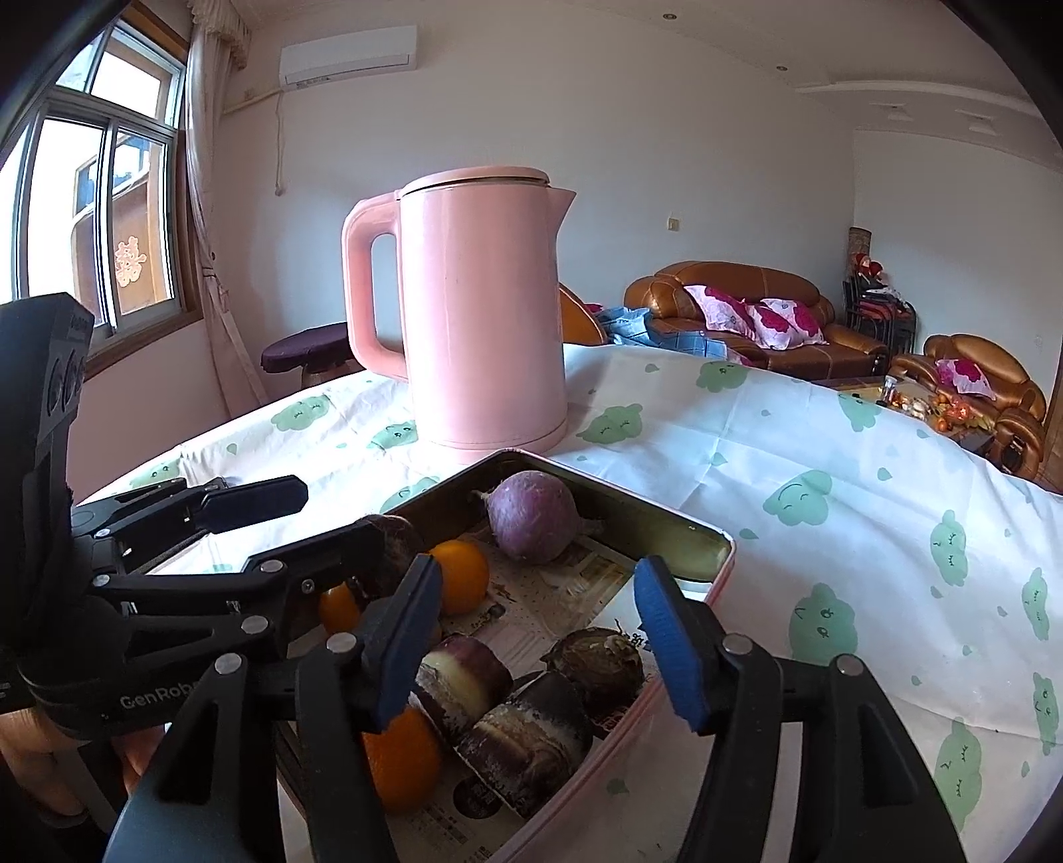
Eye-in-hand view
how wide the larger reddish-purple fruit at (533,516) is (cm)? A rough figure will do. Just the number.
4

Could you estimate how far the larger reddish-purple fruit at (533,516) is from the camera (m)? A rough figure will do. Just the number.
0.20

